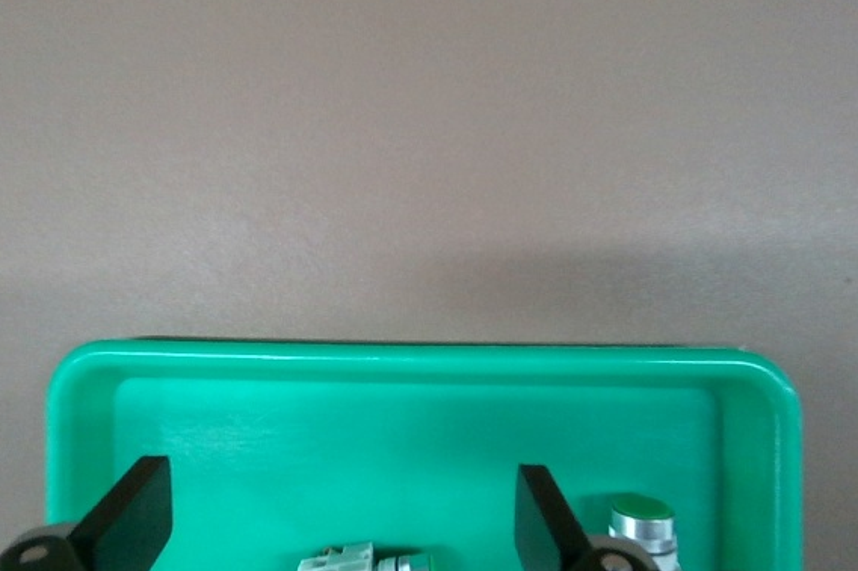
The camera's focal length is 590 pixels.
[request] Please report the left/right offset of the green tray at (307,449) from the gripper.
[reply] left 2.6cm
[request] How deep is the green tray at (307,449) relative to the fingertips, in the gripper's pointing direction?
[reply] 11.9cm
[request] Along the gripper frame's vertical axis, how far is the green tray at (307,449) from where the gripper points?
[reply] down 3.3cm
